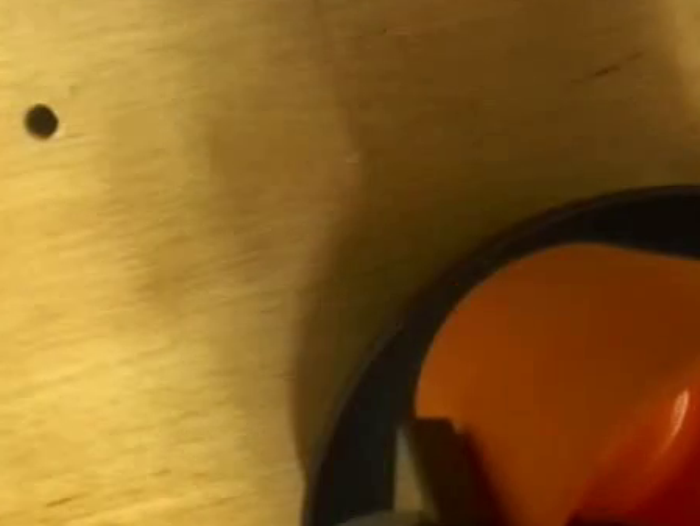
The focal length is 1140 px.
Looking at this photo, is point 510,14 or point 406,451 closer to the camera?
point 406,451

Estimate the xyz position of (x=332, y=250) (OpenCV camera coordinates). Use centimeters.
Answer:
(-0.5, -0.3, 32.1)

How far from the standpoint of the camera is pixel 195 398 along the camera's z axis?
1.076ft

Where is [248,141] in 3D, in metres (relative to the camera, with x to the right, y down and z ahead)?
(-0.028, -0.033, 0.314)

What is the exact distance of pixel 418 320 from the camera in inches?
10.67

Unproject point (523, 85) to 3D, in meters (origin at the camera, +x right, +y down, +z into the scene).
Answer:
(0.045, -0.047, 0.315)

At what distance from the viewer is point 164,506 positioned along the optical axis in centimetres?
33.5

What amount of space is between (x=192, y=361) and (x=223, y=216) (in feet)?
0.14

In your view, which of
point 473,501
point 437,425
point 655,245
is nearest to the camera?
point 473,501

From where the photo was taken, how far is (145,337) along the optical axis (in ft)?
1.06

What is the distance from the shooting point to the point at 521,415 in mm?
158

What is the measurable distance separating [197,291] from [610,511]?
14.2 centimetres

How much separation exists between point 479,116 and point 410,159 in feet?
0.07

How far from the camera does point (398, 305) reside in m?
0.33

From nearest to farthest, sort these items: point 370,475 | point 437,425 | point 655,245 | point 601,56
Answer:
point 437,425 → point 655,245 → point 370,475 → point 601,56

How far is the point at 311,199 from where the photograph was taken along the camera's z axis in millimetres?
318

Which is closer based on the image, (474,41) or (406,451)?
(406,451)

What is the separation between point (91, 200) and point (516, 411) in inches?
7.28

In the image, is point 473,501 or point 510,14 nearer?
point 473,501

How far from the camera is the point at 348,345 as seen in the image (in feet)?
1.07

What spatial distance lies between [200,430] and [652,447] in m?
0.15

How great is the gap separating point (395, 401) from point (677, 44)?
12.1 centimetres

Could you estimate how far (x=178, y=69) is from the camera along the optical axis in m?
0.31
